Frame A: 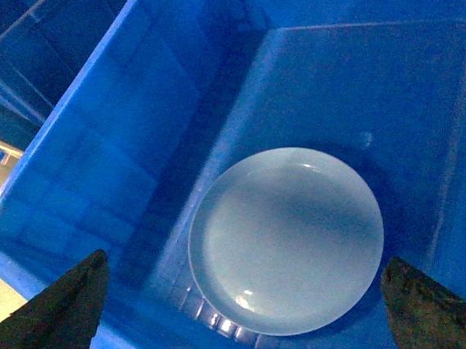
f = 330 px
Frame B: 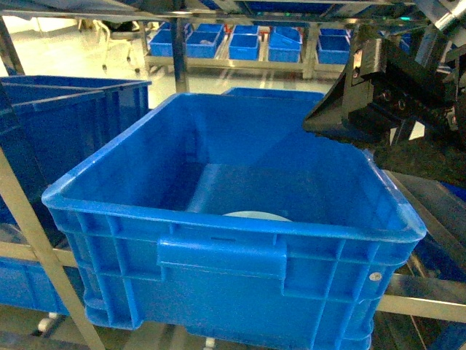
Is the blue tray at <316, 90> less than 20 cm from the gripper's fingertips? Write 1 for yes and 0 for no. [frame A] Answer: 0
